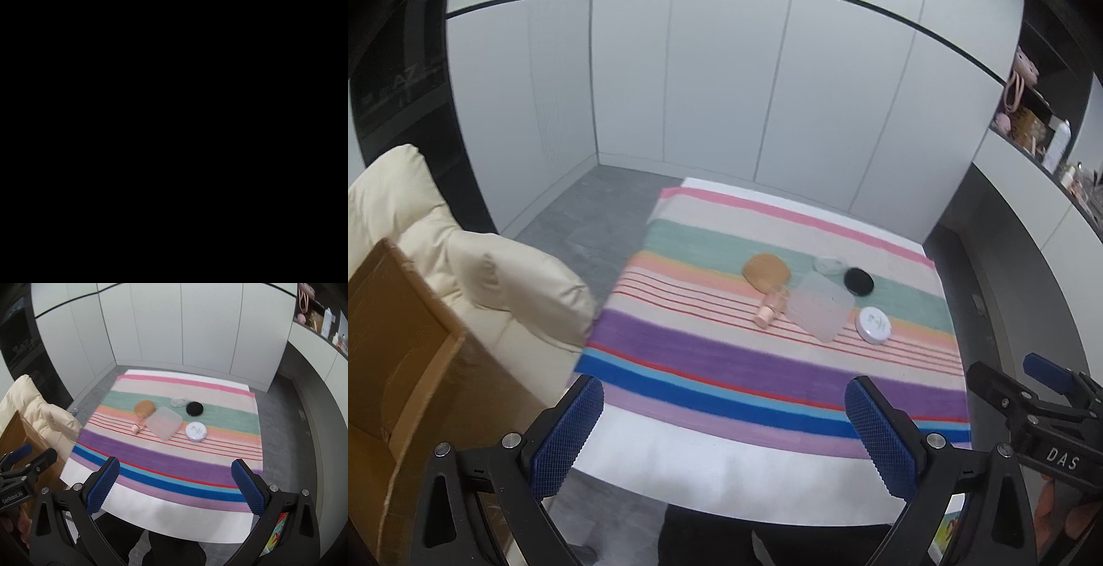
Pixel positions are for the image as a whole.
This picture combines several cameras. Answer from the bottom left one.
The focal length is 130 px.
how wide would u say the white round tin located at (195, 432) is
a) 27 mm
b) 58 mm
b
Judging by the image, how wide do you think the black disc located at (194, 408) is?
a) 93 mm
b) 53 mm
c) 163 mm
d) 30 mm
b
The frosted square lid located at (164, 422) or the white tabletop located at (174, 517), which one's closer?
a) the frosted square lid
b) the white tabletop
b
What's the z-distance of the black disc located at (194, 408) from the camera?
a) 405 mm
b) 2212 mm
c) 1256 mm
d) 713 mm
a
